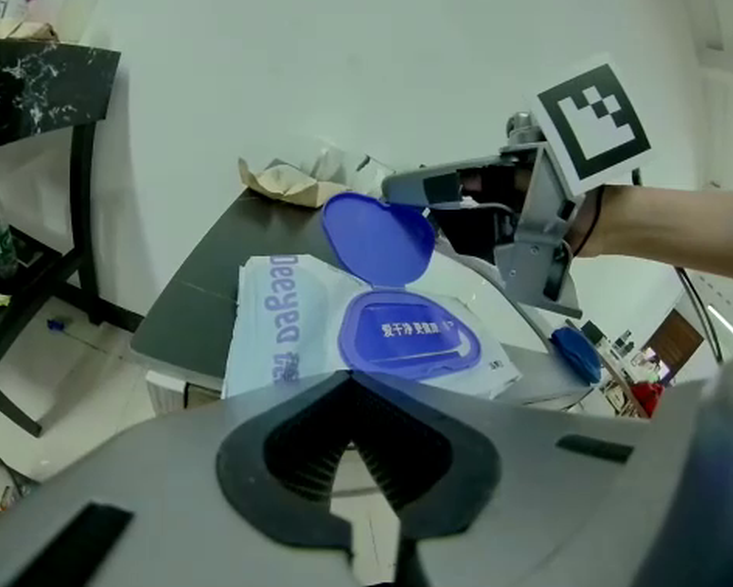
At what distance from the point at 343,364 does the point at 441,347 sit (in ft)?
0.229

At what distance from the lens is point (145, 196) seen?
0.378m

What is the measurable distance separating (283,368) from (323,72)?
498mm

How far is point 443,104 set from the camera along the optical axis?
1.310ft

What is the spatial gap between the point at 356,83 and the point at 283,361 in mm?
498

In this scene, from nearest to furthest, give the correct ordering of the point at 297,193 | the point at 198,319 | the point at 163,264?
1. the point at 198,319
2. the point at 297,193
3. the point at 163,264

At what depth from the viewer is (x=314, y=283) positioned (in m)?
0.127

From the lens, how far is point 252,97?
0.318 m

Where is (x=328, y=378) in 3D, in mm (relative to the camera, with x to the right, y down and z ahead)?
(-17, 40, 107)

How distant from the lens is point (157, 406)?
0.088 m

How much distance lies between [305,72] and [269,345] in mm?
486

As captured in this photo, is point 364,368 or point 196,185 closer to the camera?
point 364,368

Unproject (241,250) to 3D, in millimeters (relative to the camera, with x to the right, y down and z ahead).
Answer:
(-90, -29, 153)

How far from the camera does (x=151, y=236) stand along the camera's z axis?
0.446m

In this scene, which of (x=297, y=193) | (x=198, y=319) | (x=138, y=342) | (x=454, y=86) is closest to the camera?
(x=138, y=342)

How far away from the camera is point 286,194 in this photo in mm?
244

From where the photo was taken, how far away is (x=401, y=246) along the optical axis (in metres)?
0.193

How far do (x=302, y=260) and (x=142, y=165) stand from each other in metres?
0.556

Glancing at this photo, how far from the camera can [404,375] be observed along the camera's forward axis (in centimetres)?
12.8

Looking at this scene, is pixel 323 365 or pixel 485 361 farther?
pixel 485 361

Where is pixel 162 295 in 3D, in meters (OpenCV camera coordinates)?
(-0.103, 0.004, 0.095)

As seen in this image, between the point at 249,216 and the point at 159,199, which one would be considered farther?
the point at 159,199

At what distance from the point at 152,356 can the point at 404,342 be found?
0.126 meters
